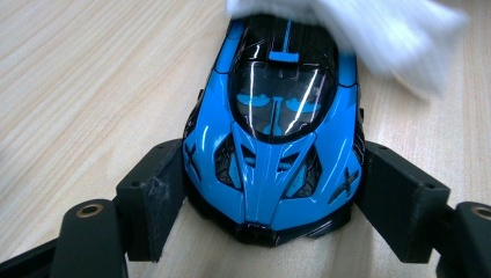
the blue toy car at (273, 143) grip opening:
6.0 cm
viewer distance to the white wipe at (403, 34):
9.3 cm
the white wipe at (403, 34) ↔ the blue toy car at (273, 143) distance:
6.5 cm
